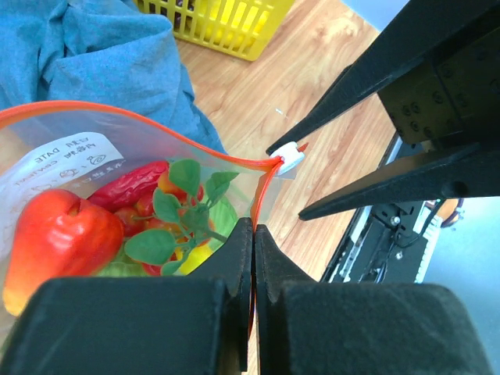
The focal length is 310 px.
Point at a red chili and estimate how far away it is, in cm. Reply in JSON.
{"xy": [122, 191], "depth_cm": 20.3}
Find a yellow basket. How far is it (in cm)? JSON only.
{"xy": [237, 27], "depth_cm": 39.7}
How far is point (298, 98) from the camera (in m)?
0.481
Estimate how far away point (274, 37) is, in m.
0.502
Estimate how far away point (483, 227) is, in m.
0.514
